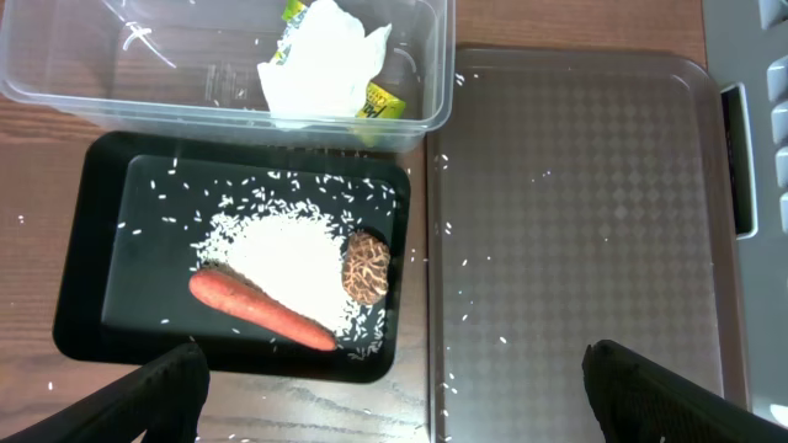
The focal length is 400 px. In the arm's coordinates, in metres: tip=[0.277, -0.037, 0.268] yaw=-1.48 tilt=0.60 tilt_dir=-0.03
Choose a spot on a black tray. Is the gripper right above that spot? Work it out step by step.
Black tray: pixel (124, 289)
Where the gripper would land: (369, 299)
Gap right in the picture ≈ -0.216 m
Gap up in the picture ≈ 0.006 m
Picture right, in the arm's axes = (cos(yaw), sin(yaw)) = (cos(-1.48), sin(-1.48)) = (0.091, -0.996)
Picture up, in the arm's axes = (-sin(yaw), cos(yaw)) = (0.996, 0.091)
Move = gap right × picture right + gap up × picture up = -0.216 × (0.091, -0.996) + 0.006 × (0.996, 0.091) = (-0.014, 0.216) m
Goal = tip + move = (0.277, -0.037) + (-0.014, 0.216) = (0.263, 0.179) m
Length of the move = √((-0.014)² + 0.216²) = 0.216 m
Lined up (within 0.02 m)? 0.216 ≥ 0.02, so no
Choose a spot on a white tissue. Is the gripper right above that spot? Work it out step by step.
White tissue: pixel (315, 85)
Where the gripper would land: (369, 299)
Gap right in the picture ≈ -0.050 m
Gap up in the picture ≈ 0.181 m
Picture right, in the arm's axes = (cos(yaw), sin(yaw)) = (cos(-1.48), sin(-1.48)) = (0.091, -0.996)
Picture up, in the arm's axes = (-sin(yaw), cos(yaw)) = (0.996, 0.091)
Move = gap right × picture right + gap up × picture up = -0.050 × (0.091, -0.996) + 0.181 × (0.996, 0.091) = (0.176, 0.066) m
Goal = tip + move = (0.277, -0.037) + (0.176, 0.066) = (0.453, 0.029) m
Length of the move = √(0.176² + 0.066²) = 0.188 m
Lined up (within 0.02 m)? 0.188 ≥ 0.02, so no
